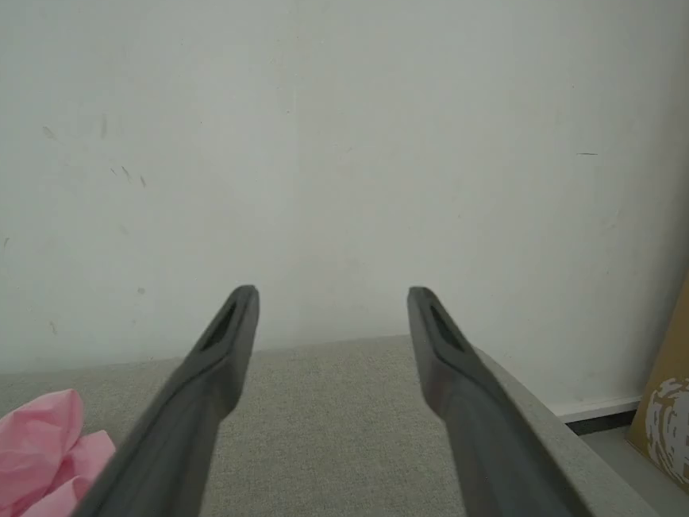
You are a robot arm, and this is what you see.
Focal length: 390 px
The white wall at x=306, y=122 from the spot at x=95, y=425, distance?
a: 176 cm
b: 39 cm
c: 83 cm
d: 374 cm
b
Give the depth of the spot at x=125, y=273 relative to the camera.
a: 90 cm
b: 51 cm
b
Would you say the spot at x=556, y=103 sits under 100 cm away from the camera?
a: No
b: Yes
b
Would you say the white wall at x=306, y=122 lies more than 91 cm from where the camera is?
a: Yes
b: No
b
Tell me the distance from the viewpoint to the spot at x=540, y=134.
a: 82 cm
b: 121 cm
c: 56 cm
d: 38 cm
c
